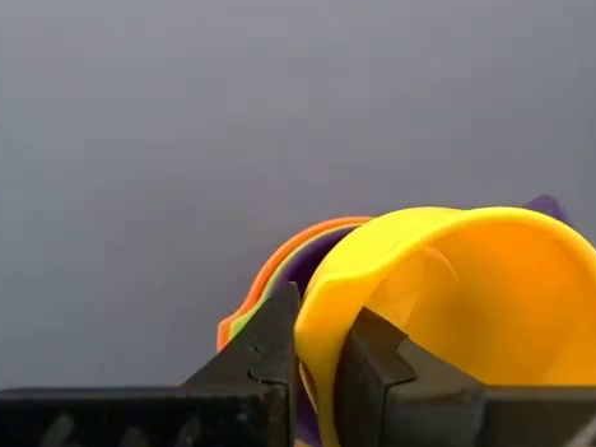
> Any idea how far the spot at pixel (127, 339) is from the spot at pixel (380, 373) (millimetres)? No need to be exact. Leave out the unit.
146
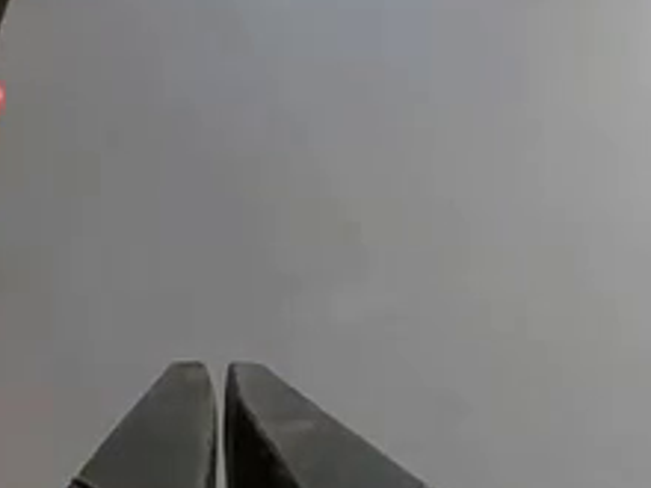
> Any idea how far the spot at pixel (439, 87) is from the spot at pixel (474, 433) (millimetres)? No need to be exact. Leave out the unit.
123
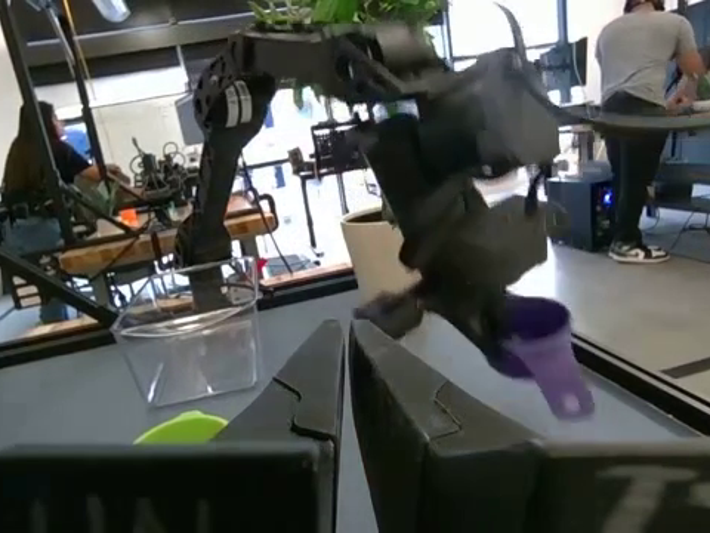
> Any idea how far the spot at pixel (19, 279) is from the spot at pixel (704, 156) (millimetres)? No need to be exact. Leave out the unit.
4877
